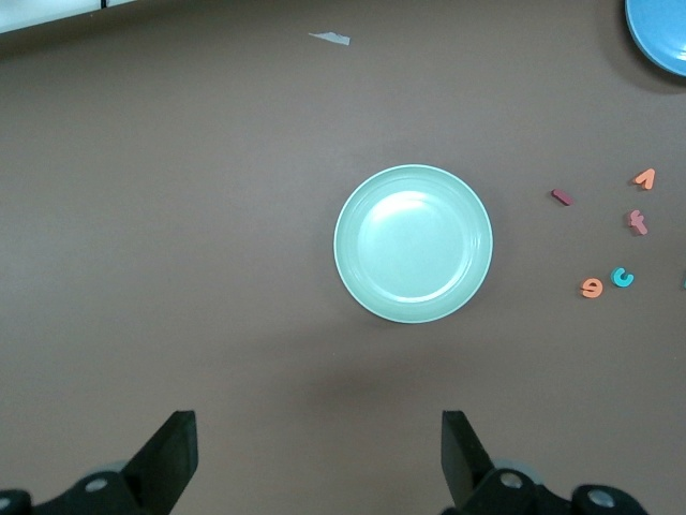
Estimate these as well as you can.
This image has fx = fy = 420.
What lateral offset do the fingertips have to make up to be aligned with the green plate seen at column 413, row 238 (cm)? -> right by 9.5 centimeters
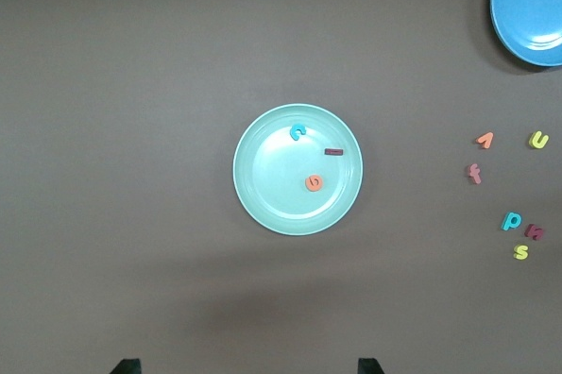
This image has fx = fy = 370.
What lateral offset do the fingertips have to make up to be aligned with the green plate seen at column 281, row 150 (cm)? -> right by 2.0 centimeters
